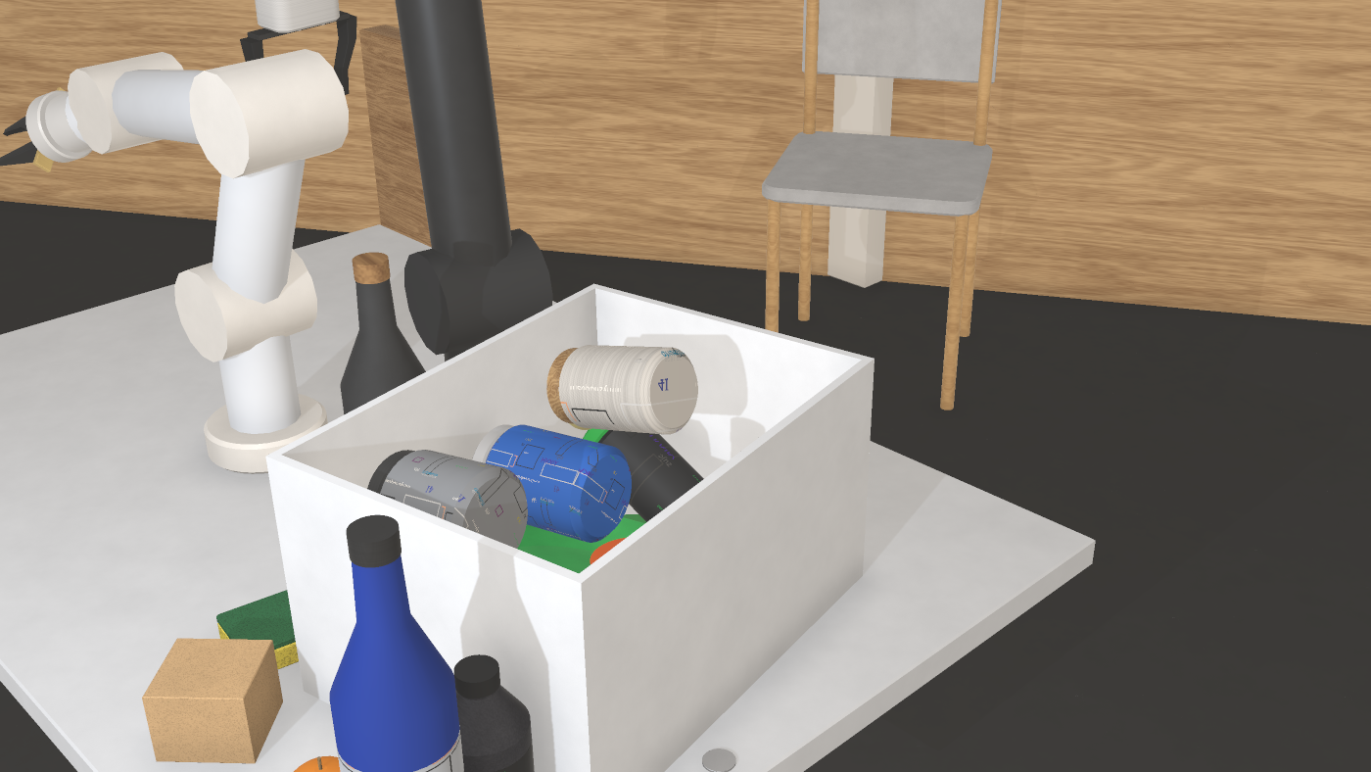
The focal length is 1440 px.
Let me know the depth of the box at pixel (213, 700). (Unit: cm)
107
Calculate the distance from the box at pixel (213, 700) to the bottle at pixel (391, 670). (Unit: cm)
29
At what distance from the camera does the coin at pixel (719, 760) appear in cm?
109
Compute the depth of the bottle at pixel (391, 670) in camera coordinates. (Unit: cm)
85
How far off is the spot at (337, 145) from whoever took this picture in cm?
134
